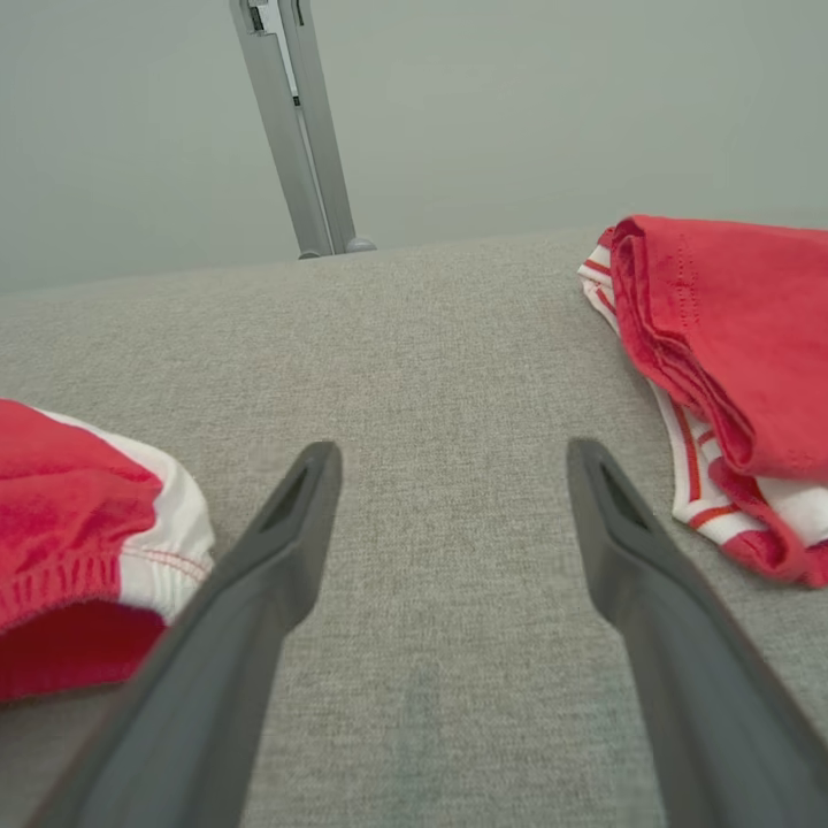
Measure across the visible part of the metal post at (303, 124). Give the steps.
Physical span ≈ 7.5 cm
Opposite edges: (266, 134), (332, 117)
Span in pixels = √((332 − 266)² + (134 − 117)²) = 68 px
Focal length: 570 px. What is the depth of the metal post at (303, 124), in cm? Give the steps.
Distance = focal length × physical span / span in pixels = 570 × 7.5 / 68 = 62.9 cm
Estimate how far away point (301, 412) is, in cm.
23.4
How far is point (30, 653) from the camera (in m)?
0.146
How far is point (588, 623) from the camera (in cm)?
15.6
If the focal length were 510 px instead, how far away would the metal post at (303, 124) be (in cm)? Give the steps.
Distance = focal length × physical span / span in pixels = 510 × 7.5 / 68 = 56.2 cm
